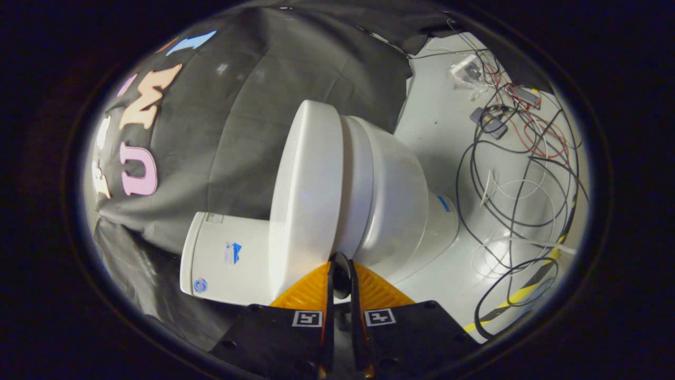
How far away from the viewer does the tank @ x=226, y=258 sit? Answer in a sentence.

The distance from the camera to the tank @ x=226, y=258 is 0.367 m.

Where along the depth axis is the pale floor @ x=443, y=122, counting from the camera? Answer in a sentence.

From the viewpoint of this photo, the pale floor @ x=443, y=122 is 0.449 m away.

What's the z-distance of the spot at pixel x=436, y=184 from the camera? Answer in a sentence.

In camera coordinates, the spot at pixel x=436, y=184 has a depth of 0.460 m.

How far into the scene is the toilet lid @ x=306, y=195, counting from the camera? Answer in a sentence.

From the lens, the toilet lid @ x=306, y=195 is about 0.121 m away.

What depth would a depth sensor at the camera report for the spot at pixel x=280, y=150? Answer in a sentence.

The depth at the spot at pixel x=280, y=150 is 0.627 m.

